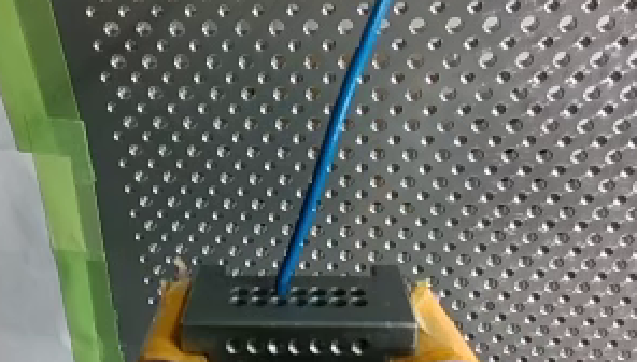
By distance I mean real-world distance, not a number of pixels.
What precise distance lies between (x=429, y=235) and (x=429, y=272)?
0.100ft

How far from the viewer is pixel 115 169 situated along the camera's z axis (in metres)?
0.435

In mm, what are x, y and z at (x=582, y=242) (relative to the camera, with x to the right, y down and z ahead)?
(172, 40, 432)

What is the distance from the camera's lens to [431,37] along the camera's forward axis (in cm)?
37.5

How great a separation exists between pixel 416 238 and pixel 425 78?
11.3 cm

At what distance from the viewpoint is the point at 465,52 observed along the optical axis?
1.237 feet

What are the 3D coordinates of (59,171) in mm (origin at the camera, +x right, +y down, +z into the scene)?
(-178, -7, 440)

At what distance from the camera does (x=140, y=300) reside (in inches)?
19.36

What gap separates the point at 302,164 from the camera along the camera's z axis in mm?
426

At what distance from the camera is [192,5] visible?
0.377 metres

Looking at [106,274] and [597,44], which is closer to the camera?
[597,44]

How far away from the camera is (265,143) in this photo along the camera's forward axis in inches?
16.38

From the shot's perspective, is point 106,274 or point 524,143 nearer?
point 524,143

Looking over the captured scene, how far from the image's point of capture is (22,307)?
51.3 cm

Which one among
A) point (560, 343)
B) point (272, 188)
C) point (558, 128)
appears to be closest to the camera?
point (558, 128)

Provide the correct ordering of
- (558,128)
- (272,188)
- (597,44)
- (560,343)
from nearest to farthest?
(597,44), (558,128), (272,188), (560,343)

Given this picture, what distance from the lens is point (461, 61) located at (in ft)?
1.246

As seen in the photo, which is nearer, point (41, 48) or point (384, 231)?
point (41, 48)

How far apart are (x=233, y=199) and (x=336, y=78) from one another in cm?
11.2

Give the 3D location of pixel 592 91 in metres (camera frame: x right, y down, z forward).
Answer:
(0.158, -0.051, 0.386)

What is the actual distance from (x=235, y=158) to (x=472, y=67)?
0.157m

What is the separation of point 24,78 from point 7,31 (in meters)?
0.030

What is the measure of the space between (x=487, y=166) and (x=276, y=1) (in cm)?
16.6
